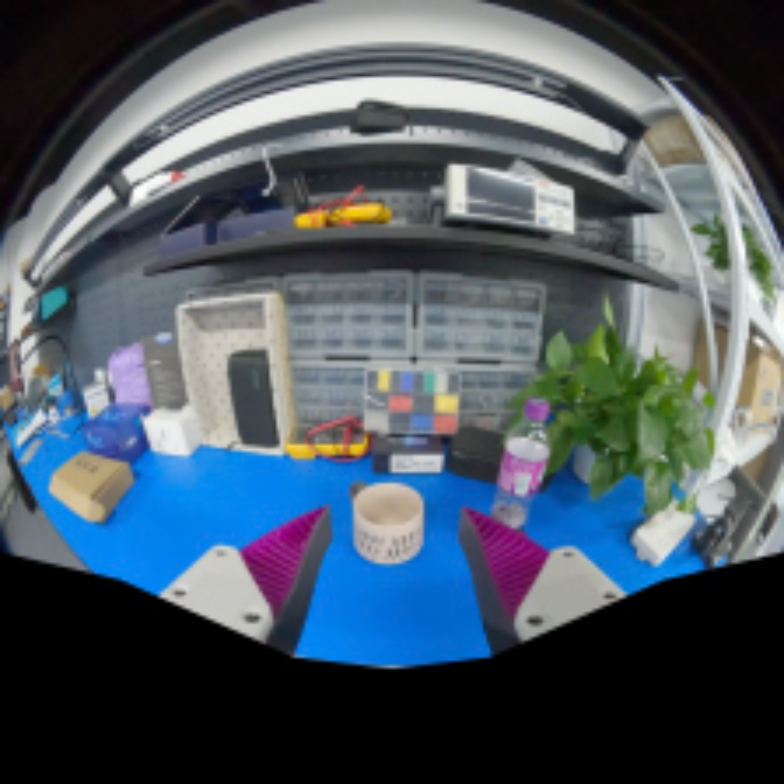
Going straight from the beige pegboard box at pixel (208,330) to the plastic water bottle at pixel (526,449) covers 27.3 in.
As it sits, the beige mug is 3.6 in tall.
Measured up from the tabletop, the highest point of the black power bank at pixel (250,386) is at 8.9 in.
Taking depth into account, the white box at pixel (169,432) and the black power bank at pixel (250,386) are 10.1 in apart.
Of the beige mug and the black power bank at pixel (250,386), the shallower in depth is the beige mug.
